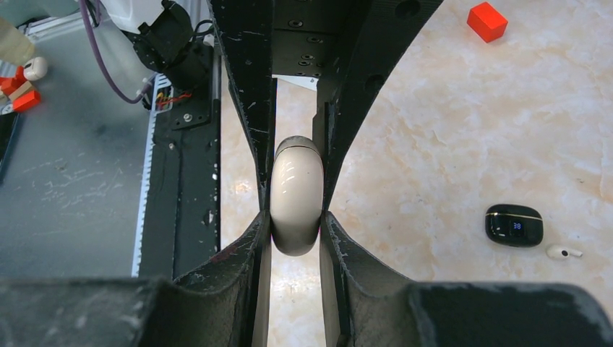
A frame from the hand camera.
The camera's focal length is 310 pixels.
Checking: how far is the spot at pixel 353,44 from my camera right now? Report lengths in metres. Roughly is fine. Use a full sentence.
The spot at pixel 353,44 appears at a camera distance of 0.11m.

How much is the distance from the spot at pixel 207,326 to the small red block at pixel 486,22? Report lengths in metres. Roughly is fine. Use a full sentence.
Between the spot at pixel 207,326 and the small red block at pixel 486,22, the distance is 0.52m.

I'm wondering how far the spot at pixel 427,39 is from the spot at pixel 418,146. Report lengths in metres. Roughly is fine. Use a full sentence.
From the spot at pixel 418,146 to the spot at pixel 427,39 it is 0.18m.

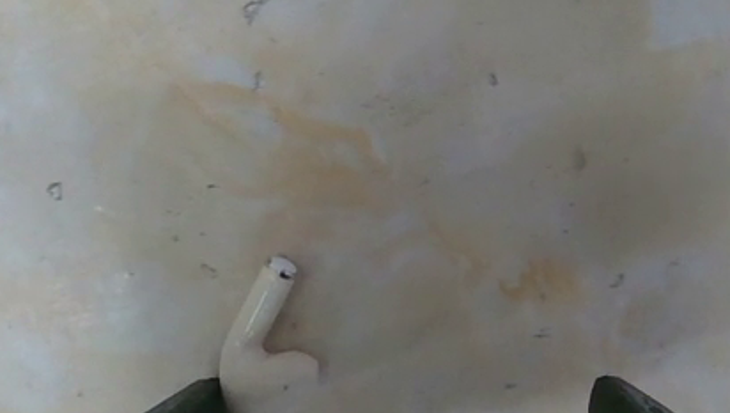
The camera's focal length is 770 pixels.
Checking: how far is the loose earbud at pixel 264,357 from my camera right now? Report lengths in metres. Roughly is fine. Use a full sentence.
The loose earbud at pixel 264,357 appears at a camera distance of 0.15m.

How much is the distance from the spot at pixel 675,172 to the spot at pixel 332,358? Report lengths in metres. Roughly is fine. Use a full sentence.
Between the spot at pixel 675,172 and the spot at pixel 332,358, the distance is 0.07m.

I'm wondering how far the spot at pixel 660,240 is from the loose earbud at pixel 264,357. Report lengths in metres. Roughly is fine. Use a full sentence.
From the loose earbud at pixel 264,357 to the spot at pixel 660,240 it is 0.08m.

